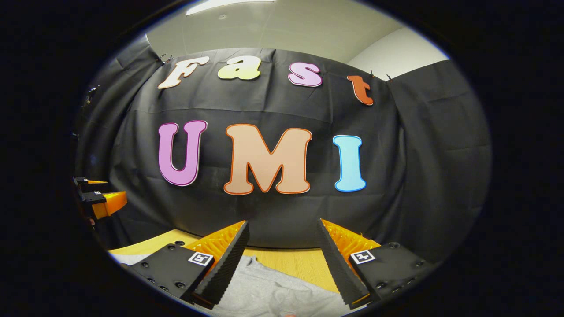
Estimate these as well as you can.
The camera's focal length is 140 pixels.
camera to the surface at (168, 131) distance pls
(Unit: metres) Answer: 0.476 m
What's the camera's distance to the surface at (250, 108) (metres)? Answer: 0.603 m
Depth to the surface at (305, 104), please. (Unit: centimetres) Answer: 67.2 cm
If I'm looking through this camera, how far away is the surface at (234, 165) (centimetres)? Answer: 56.7 cm
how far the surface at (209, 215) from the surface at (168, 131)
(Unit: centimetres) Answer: 48.5 cm
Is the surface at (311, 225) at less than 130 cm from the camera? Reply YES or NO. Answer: YES
